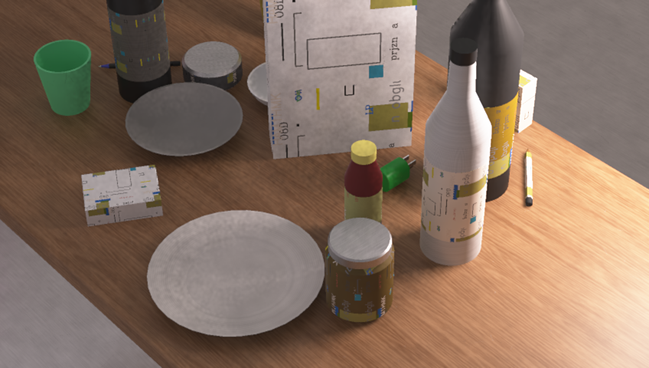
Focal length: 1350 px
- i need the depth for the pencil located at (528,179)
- roughly 1.76 meters
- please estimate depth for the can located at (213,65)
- roughly 1.90 meters
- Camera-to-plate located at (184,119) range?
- roughly 1.86 meters
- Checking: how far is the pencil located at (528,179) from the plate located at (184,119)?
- roughly 0.48 meters
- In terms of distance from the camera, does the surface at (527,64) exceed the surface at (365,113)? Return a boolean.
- true
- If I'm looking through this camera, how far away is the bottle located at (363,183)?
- roughly 1.61 meters
